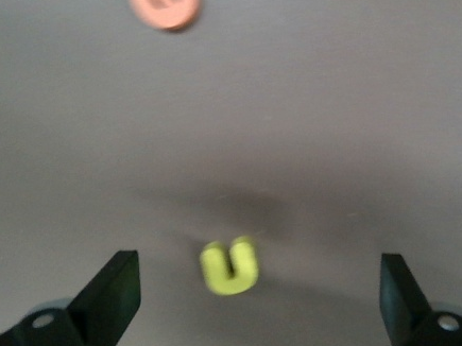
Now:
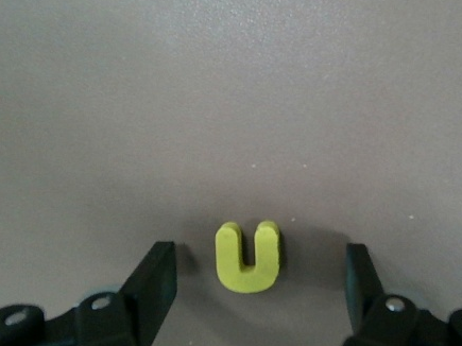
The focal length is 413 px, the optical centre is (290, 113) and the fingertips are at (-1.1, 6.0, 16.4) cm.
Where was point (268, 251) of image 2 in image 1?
[244, 260]
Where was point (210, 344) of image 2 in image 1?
[213, 336]
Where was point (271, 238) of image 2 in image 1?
[247, 250]
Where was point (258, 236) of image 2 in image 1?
[236, 250]
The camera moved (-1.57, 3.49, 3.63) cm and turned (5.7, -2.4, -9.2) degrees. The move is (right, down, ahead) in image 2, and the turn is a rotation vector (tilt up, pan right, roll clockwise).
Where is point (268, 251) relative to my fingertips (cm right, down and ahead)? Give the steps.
In image 1: (244, 260)
Lens distortion: small
Without the rotation = (244, 260) rotated by (-5.7, 2.4, 9.2) degrees = (233, 299)
Disparity in y = 299 - 251 = 48 px
Pixels from centre = 299 - 113 = 186 px
Depth = (focal length * move down - pixels from centre * move ahead) / disparity = (413 * 3.49 - 186 * 3.63) / 48 = (1441.37 - 675.18) / 48 = 766.19 / 48 = 16.0 cm
Right of the camera = (x - centre x) * depth / focal length = (268 - 290) * 16.0 / 413 = -0.9 cm
Down from the camera = (y - centre y) * depth / focal length = (251 - 113) * 16.0 / 413 = 5.3 cm
From the fingertips = (right, down, depth) - fingertips = (-0.9, 5.3, 16.0) - (-1.1, 6.0, 16.4) = (0.2, -0.7, -0.4) cm
Between the fingers? yes
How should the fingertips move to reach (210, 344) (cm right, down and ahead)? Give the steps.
In image 1: (213, 336)
Lens distortion: small
Without the rotation = (213, 336) rotated by (-5.7, 2.4, 9.2) degrees = (187, 375)
Disparity in y = 375 - 344 = 31 px
Pixels from centre = 375 - 113 = 262 px
Depth = (focal length * move down - pixels from centre * move ahead) / disparity = (413 * 3.49 - 262 * 3.63) / 31 = (1441.37 - 951.06) / 31 = 490.31 / 31 = 15.8 cm
Right of the camera ~ -3.1 cm
Down from the camera ~ 9.0 cm
From the fingertips = (right, down, depth) - fingertips = (-3.1, 9.0, 15.8) - (-1.1, 6.0, 16.4) = (-2.0, 3.0, -0.6) cm
Between the fingers? no
